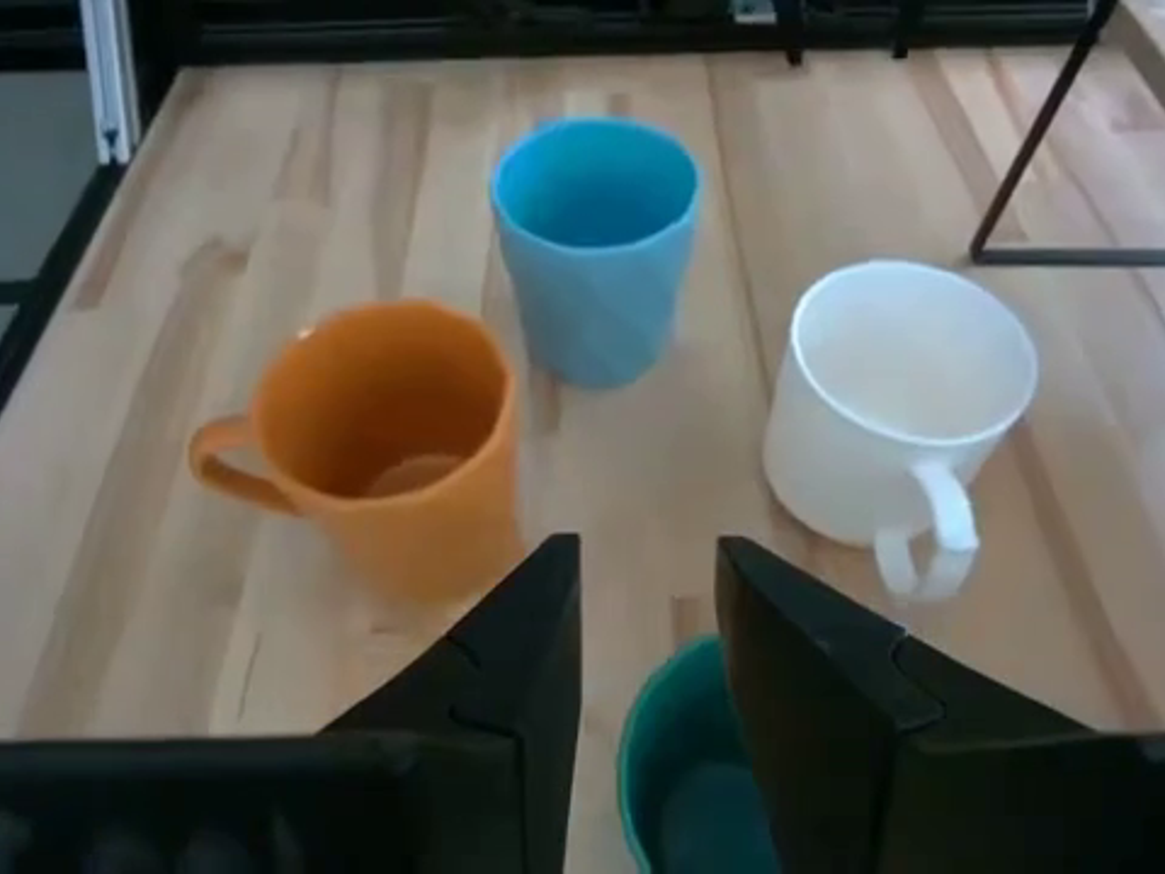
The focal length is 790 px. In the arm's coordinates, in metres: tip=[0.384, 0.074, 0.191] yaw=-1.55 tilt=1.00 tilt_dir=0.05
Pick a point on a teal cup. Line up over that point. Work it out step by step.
Teal cup: at (690, 804)
Where the gripper would land: (651, 784)
Gap right in the image ≈ 0.016 m
Gap up in the image ≈ 0.009 m (measured parallel to the ground, though from here the point appears below the landing spot)
Image right, in the arm's axes = (cos(yaw), sin(yaw)) = (cos(-1.55), sin(-1.55)) = (0.021, -1.000)
Image up, in the arm's axes = (-sin(yaw), cos(yaw)) = (1.000, 0.021)
Move = gap right × image right + gap up × image up = 0.016 × (0.021, -1.000) + 0.009 × (1.000, 0.021) = (0.009, -0.016) m
New position = tip + move = (0.384, 0.074) + (0.009, -0.016) = (0.393, 0.058) m
Distance to move = √(0.009² + (-0.016)²) = 0.018 m
Already lined up (within 0.02 m)? 0.018 < 0.02, so yes
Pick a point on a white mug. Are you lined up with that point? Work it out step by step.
White mug: at (906, 379)
Where the gripper would land: (651, 784)
Gap right in the image ≈ 0.110 m
Gap up in the image ≈ 0.159 m
Image right, in the arm's axes = (cos(yaw), sin(yaw)) = (cos(-1.55), sin(-1.55)) = (0.021, -1.000)
Image up, in the arm's axes = (-sin(yaw), cos(yaw)) = (1.000, 0.021)
Move = gap right × image right + gap up × image up = 0.110 × (0.021, -1.000) + 0.159 × (1.000, 0.021) = (0.161, -0.107) m
New position = tip + move = (0.384, 0.074) + (0.161, -0.107) = (0.545, -0.033) m
Distance to move = √(0.161² + (-0.107)²) = 0.193 m
Lined up (within 0.02 m)? 0.193 ≥ 0.02, so no
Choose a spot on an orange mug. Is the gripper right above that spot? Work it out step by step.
Orange mug: at (379, 423)
Where the gripper would land: (651, 784)
Gap right in the image ≈ -0.101 m
Gap up in the image ≈ 0.138 m
Image right, in the arm's axes = (cos(yaw), sin(yaw)) = (cos(-1.55), sin(-1.55)) = (0.021, -1.000)
Image up, in the arm's axes = (-sin(yaw), cos(yaw)) = (1.000, 0.021)
Move = gap right × image right + gap up × image up = -0.101 × (0.021, -1.000) + 0.138 × (1.000, 0.021) = (0.136, 0.104) m
New position = tip + move = (0.384, 0.074) + (0.136, 0.104) = (0.520, 0.178) m
Distance to move = √(0.136² + 0.104²) = 0.171 m
Lined up (within 0.02 m)? 0.171 ≥ 0.02, so no
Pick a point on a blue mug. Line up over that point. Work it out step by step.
Blue mug: at (593, 190)
Where the gripper would land: (651, 784)
Gap right in the image ≈ -0.017 m
Gap up in the image ≈ 0.257 m
Image right, in the arm's axes = (cos(yaw), sin(yaw)) = (cos(-1.55), sin(-1.55)) = (0.021, -1.000)
Image up, in the arm's axes = (-sin(yaw), cos(yaw)) = (1.000, 0.021)
Move = gap right × image right + gap up × image up = -0.017 × (0.021, -1.000) + 0.257 × (1.000, 0.021) = (0.257, 0.022) m
New position = tip + move = (0.384, 0.074) + (0.257, 0.022) = (0.641, 0.096) m
Distance to move = √(0.257² + 0.022²) = 0.258 m
Already lined up (within 0.02 m)? 0.258 ≥ 0.02, so no
